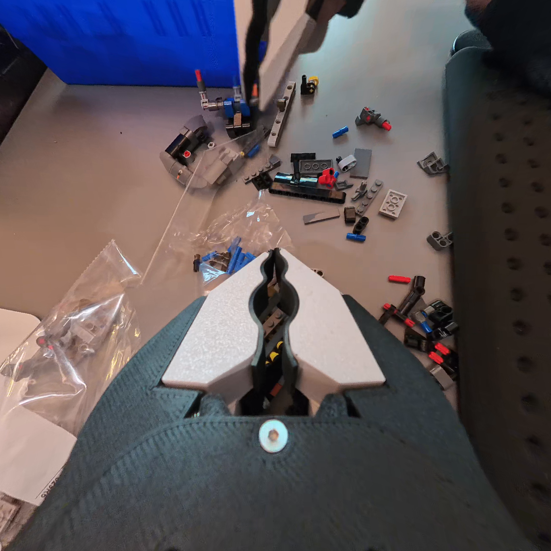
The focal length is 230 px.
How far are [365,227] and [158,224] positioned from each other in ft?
0.642

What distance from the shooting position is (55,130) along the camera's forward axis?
0.283m

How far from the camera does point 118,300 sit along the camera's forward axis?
0.180 meters

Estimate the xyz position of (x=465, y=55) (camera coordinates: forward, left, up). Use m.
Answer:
(0.221, -0.181, 0.211)

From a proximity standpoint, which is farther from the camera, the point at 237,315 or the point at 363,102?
the point at 363,102

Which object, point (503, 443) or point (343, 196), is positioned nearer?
point (503, 443)

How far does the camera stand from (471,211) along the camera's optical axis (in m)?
0.177

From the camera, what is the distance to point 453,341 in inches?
6.63

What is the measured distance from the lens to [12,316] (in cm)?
21.1

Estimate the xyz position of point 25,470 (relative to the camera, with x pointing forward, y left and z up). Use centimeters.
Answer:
(14.2, 15.3, -11.9)

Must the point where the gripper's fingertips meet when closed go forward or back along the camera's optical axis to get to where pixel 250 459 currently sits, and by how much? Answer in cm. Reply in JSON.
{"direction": "back", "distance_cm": 10.6}

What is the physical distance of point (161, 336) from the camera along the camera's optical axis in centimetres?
7.7

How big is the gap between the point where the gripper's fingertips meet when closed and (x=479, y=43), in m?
0.318

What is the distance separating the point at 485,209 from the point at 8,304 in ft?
1.372

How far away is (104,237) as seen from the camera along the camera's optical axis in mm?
229

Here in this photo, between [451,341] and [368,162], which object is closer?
[451,341]

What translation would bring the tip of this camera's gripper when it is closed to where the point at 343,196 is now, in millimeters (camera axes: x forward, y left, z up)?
(54, -60, 55)

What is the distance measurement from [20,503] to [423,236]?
0.340 meters

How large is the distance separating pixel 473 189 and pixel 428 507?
21.9cm

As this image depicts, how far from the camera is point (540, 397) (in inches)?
5.33

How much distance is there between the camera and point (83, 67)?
27.7 centimetres

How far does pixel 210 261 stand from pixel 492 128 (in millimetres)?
261

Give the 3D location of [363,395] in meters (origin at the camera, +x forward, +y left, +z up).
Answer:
(0.061, -0.023, -0.032)

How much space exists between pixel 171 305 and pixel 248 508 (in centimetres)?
18.3

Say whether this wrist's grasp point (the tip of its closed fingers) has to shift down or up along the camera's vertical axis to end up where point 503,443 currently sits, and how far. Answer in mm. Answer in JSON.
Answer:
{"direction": "down", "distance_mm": 112}

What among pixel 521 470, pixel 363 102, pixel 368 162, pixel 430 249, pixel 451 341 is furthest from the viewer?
pixel 363 102

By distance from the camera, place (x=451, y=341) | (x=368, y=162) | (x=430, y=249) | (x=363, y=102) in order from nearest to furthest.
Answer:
(x=451, y=341), (x=430, y=249), (x=368, y=162), (x=363, y=102)
